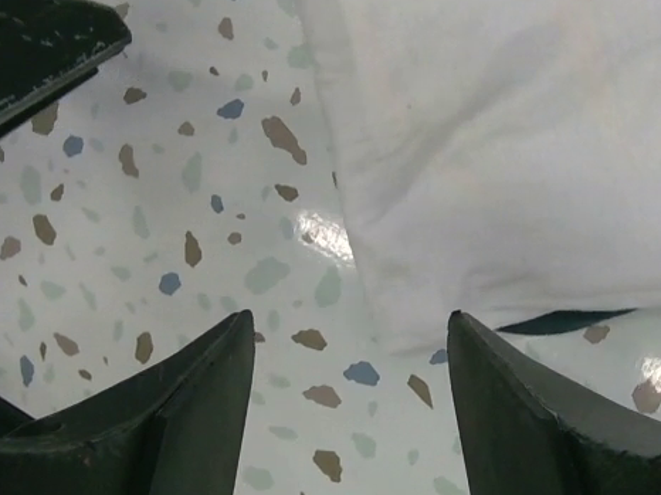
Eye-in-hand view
(1) how far sideways is the white fabric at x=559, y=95 from the tool tip
Answer in millimetres. No need to be exact. Positive means right.
Solution: 86
(2) Is the white fabric still farther away than 87 millimeters along the line the tool tip is pointing? Yes or no?
Solution: yes
